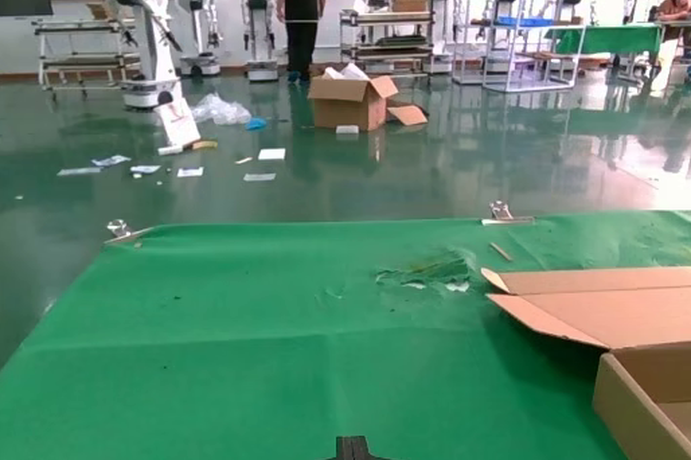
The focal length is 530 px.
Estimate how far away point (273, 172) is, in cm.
328.7
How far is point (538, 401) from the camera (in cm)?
41.6
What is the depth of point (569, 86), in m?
5.014
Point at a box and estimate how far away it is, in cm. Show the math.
Position in the image: (406, 0)
Opposite edges: (394, 0), (428, 0)
Size in the image = 428 - 394 = 34 px
Actual size: about 32.6 cm
Depth = focal length * actual size / size in the image = 530 * 32.6 / 34 = 508.2 cm
